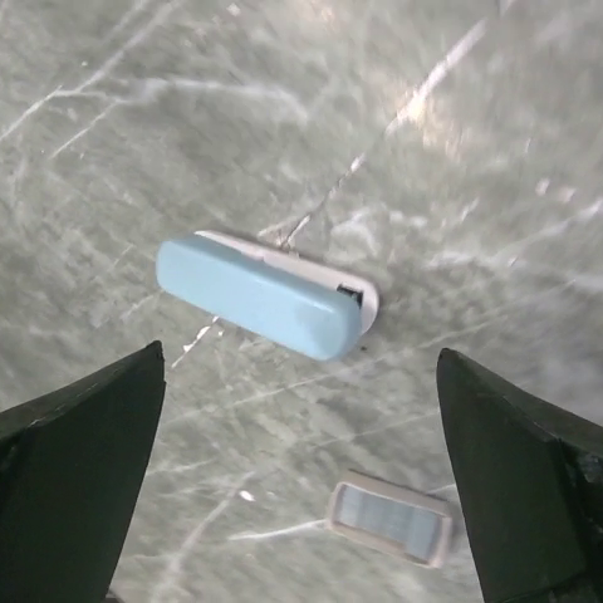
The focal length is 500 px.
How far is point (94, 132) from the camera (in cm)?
28.2
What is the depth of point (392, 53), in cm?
22.8
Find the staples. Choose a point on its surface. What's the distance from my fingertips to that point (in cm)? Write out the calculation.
Where the fingertips would meet: pixel (297, 360), depth ≈ 14.9 cm
Staples: pixel (392, 518), depth ≈ 25.2 cm
Forward = object depth − fingertip depth = 25.2 − 14.9 = 10.3 cm
Right of the fingertips ≈ 4.5 cm
Down from the fingertips ≈ 9.4 cm
Distance = √(forward² + right² + down²) = √(10.3² + 4.5² + 9.4²) = 14.7 cm
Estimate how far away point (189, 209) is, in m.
0.27
